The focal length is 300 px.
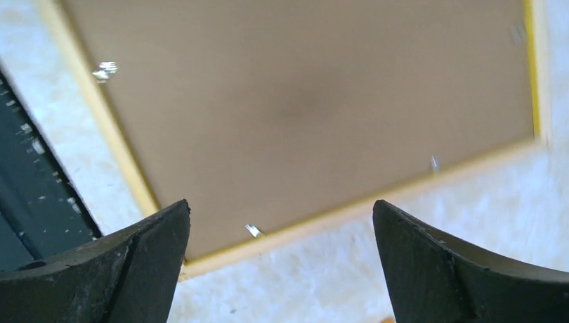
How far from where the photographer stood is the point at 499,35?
1.019 ft

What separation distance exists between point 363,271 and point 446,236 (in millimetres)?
293

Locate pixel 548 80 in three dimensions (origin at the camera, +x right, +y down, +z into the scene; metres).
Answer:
(0.294, -0.090, 0.331)

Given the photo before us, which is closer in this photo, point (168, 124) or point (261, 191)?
point (168, 124)

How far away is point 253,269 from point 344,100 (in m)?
0.212

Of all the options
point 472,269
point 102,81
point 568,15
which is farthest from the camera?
point 568,15

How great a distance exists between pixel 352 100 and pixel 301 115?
54 mm

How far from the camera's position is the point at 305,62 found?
0.965 feet

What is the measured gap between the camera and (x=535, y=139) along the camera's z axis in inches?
13.69

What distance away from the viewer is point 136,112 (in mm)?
289

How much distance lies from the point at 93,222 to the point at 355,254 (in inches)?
11.30

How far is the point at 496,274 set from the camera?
0.064m

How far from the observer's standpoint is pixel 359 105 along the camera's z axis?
1.019ft

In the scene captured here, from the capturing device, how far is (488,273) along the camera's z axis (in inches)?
2.59

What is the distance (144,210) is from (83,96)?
0.121 metres

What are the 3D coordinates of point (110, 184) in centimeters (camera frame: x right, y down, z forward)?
(-17.3, 2.3, 30.3)

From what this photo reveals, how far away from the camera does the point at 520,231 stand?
14.86 inches

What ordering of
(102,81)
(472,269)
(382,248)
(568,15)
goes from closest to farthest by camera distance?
(472,269), (382,248), (102,81), (568,15)

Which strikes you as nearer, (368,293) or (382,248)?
(382,248)

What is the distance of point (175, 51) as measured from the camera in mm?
280

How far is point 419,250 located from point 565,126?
1.273 ft

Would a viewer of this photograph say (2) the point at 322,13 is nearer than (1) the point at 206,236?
Yes

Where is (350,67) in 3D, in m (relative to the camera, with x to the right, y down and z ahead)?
(0.065, -0.093, 0.298)
